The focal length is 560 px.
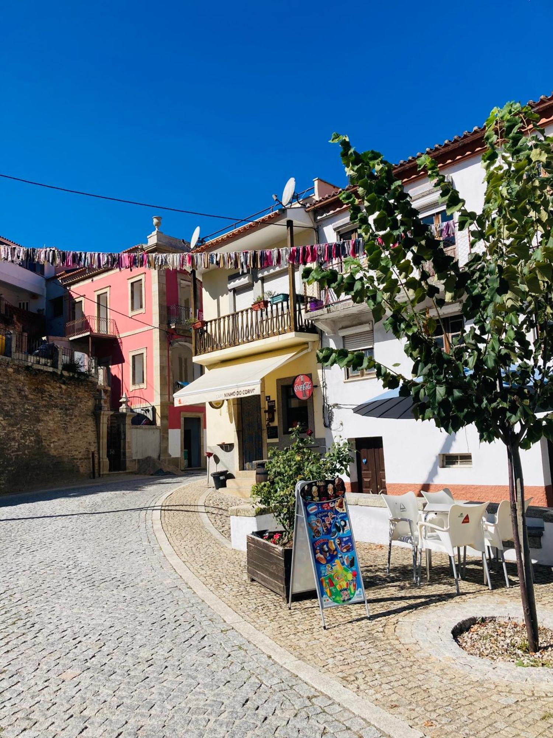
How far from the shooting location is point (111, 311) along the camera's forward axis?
104 feet

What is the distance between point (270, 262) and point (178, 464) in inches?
733

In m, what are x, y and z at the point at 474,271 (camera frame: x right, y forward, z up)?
(1.71, 4.84, 0.84)

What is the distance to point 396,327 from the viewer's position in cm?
478

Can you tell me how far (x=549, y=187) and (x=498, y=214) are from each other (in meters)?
0.46

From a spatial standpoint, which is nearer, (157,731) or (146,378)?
(157,731)

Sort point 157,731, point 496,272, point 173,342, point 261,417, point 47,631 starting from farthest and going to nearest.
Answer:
point 173,342 → point 261,417 → point 47,631 → point 496,272 → point 157,731

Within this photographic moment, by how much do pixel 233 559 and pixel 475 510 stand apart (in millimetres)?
3750

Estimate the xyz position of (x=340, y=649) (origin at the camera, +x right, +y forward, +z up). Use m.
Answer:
(0.53, 4.61, -2.31)

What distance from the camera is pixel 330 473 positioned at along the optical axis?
660cm

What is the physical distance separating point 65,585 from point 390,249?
5.51 meters

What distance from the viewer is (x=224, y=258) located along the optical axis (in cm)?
1220

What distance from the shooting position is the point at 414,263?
485 cm

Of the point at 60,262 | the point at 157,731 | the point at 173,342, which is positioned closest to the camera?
the point at 157,731

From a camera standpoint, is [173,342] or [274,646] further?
[173,342]

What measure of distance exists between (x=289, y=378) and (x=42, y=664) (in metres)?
12.8

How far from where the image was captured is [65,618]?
5.58 meters

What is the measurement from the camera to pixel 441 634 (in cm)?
480

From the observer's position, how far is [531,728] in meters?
3.26

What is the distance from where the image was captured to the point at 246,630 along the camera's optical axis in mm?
5109

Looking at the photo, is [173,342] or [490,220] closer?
[490,220]

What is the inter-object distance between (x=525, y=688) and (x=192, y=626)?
286 centimetres

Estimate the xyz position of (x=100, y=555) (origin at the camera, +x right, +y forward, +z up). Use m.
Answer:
(-2.70, 8.60, -2.86)
